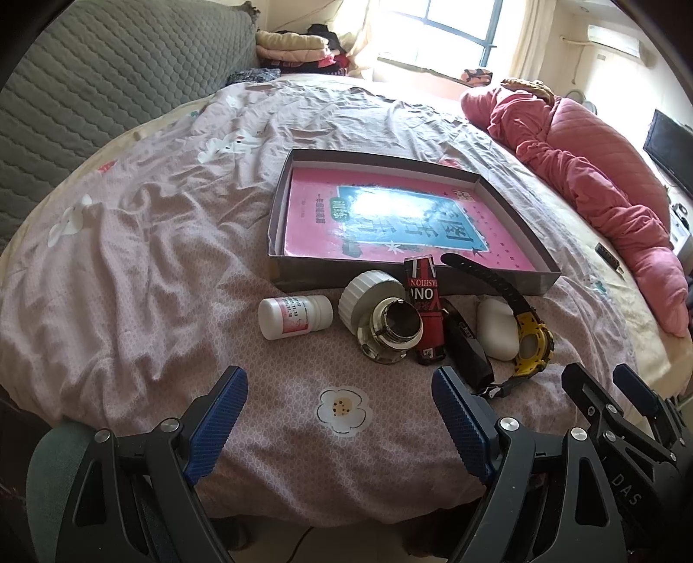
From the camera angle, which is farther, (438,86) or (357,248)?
(438,86)

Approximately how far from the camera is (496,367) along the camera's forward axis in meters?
0.195

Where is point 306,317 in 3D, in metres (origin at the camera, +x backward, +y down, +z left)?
(-0.174, 0.013, 0.024)

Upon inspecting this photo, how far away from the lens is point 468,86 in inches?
77.67

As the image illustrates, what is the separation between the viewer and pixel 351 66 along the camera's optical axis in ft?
5.804

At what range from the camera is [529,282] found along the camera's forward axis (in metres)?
0.226

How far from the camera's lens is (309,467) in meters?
0.137

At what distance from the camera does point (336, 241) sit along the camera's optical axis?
0.248 m

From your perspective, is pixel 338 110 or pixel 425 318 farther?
pixel 338 110

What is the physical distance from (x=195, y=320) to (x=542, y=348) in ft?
0.921

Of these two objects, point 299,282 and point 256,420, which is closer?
point 256,420

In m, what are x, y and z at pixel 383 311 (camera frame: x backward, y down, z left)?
(-0.169, 0.009, -0.026)

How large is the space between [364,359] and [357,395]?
2.6 centimetres

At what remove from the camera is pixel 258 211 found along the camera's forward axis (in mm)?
271

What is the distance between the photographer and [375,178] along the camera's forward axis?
1.137 feet

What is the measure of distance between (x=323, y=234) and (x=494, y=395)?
0.663 ft

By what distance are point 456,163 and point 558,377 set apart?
0.450m

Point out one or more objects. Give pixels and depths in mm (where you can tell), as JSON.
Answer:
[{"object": "yellow-black watch", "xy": [535, 338], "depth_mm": 192}, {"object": "grey padded headboard", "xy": [108, 87]}, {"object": "red lighter", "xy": [427, 312], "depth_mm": 186}, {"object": "bed", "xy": [130, 238], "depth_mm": 218}, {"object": "white pill bottle", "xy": [295, 316], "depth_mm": 169}, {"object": "white case", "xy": [498, 325], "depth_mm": 206}]
